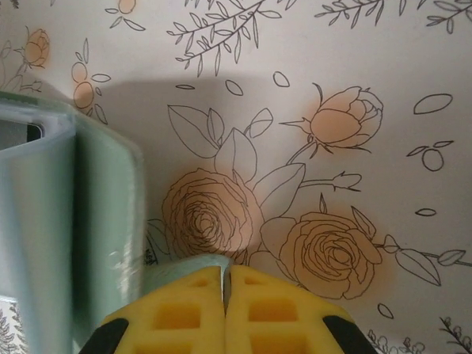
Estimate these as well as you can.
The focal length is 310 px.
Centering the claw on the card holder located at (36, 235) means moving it 5 centimetres left and 2 centimetres up.
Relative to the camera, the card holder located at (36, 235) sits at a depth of 9 centimetres.
